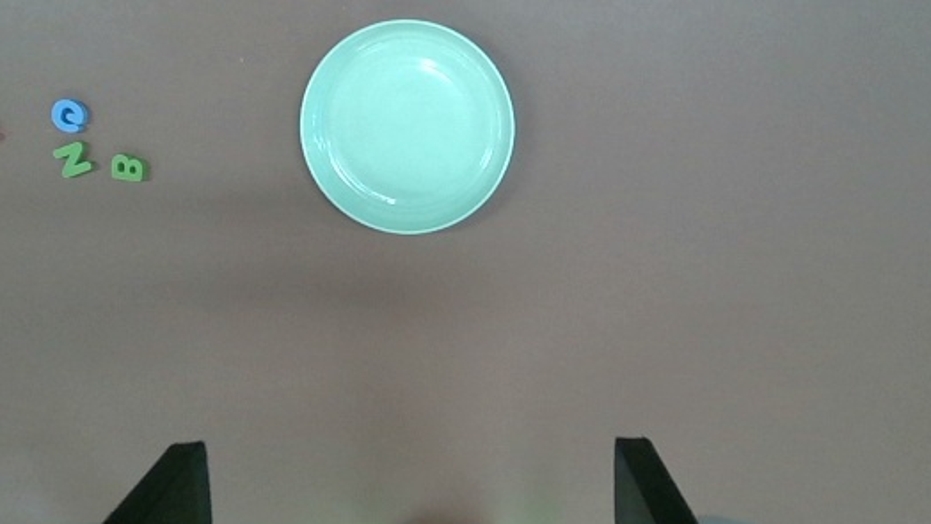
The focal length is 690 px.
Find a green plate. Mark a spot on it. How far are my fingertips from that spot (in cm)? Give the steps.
Where the fingertips would meet: pixel (411, 452), depth ~ 16.4 cm
Green plate: pixel (407, 127), depth ~ 65.7 cm
Ahead = object depth - fingertip depth = 65.7 - 16.4 = 49.3 cm
Right of the fingertips ~ -3.6 cm
Down from the fingertips ~ -13.1 cm
Total distance = sqrt(ahead**2 + right**2 + down**2) = sqrt(49.3**2 + (-3.6)**2 + (-13.1)**2) = 51.1 cm
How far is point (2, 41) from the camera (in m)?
0.658
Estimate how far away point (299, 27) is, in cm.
64.7
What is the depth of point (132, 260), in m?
0.696
